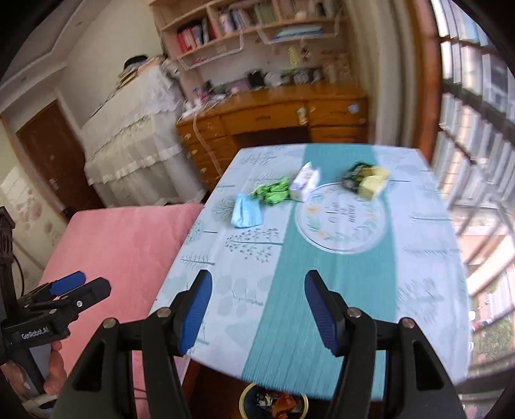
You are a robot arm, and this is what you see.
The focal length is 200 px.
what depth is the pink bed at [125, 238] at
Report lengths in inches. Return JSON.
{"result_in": 30.5}
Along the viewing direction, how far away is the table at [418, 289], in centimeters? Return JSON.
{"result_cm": 24.6}
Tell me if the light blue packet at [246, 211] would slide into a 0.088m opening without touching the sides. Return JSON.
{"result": true}
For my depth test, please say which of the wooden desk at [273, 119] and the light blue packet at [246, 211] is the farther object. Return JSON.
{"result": "wooden desk"}
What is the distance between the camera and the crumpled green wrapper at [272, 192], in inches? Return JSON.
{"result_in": 17.5}
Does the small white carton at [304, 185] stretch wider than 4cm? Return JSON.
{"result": true}
